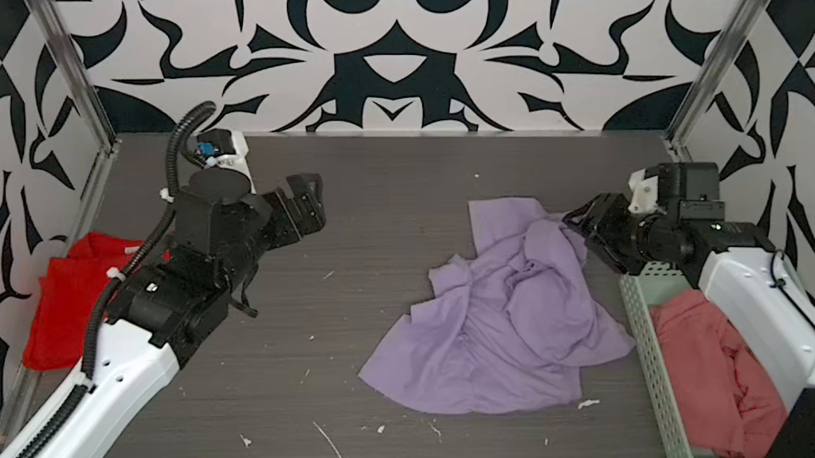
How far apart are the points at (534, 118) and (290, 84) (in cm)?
50.8
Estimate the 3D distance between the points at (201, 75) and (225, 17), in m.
0.13
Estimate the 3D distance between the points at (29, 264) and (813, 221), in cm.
123.4
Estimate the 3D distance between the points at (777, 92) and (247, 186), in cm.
91.2
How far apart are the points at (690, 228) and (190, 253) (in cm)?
50.6
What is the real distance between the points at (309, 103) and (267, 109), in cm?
9.0
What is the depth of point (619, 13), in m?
1.08
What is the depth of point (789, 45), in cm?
97.0
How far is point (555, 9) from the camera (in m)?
1.07
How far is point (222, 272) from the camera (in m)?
0.57
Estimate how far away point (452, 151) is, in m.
1.24
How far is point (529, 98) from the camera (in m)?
1.23
